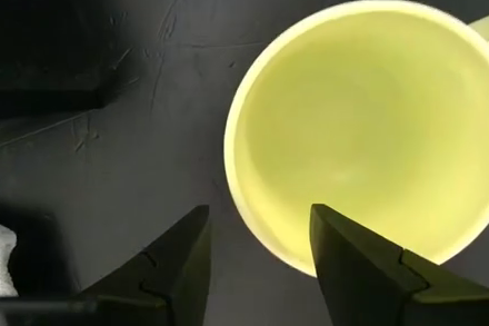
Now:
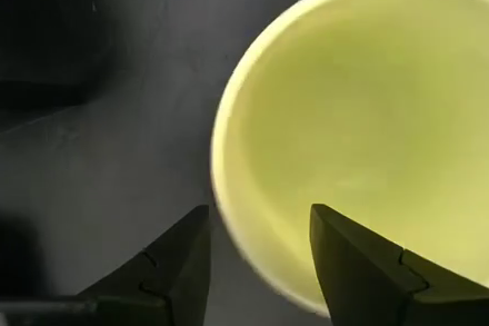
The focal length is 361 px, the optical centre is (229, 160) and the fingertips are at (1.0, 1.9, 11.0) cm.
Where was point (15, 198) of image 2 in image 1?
[41, 192]
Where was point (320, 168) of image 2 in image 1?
[314, 163]
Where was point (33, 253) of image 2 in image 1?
[57, 241]
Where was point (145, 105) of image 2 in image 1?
[157, 107]
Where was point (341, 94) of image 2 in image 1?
[331, 98]
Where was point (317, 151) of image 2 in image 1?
[310, 149]
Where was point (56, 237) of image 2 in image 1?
[77, 227]
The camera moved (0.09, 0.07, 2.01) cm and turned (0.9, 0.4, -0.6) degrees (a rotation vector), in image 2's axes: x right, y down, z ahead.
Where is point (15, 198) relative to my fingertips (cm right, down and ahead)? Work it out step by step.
In image 1: (41, 192)
Lens distortion: small
Corrected for the turn = (41, 192) rotated by (-0.9, -0.4, 0.6) degrees = (37, 196)
Disparity in x = 37 - 15 = 22 px
Pixels from centre = 37 - 229 = -192 px
Depth = (focal length · move right - pixels from centre · move ahead) / disparity = (361 · 0.09 - (-192) · 2.01) / 22 = (32.49 - (-385.92)) / 22 = 418.41 / 22 = 19.0 cm
Right of the camera = (x - centre x) · depth / focal length = (15 - 229) · 19.0 / 361 = -11.3 cm
Down from the camera = (y - centre y) · depth / focal length = (198 - 160) · 19.0 / 361 = 2.0 cm
Offset = (right, down, depth) - fingertips = (-11.3, 2.0, 19.0) - (1.0, 1.9, 11.0) = (-12.3, 0.1, 8.0) cm
Between the fingers? no
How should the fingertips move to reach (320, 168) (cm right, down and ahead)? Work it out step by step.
In image 1: (314, 163)
Lens distortion: small
Corrected for the turn = (314, 163) rotated by (-0.9, -0.4, 0.6) degrees = (311, 170)
Disparity in x = 311 - 320 = -9 px, too small to triangulate
Depth by eye ≈ 14.9 cm
Right of the camera = (x - centre x) · depth / focal length = (320 - 229) · 14.9 / 361 = 3.8 cm
Down from the camera = (y - centre y) · depth / focal length = (168 - 160) · 14.9 / 361 = 0.3 cm
Offset = (right, down, depth) - fingertips = (3.8, 0.3, 14.9) - (1.0, 1.9, 11.0) = (2.8, -1.6, 3.9) cm
Between the fingers? no
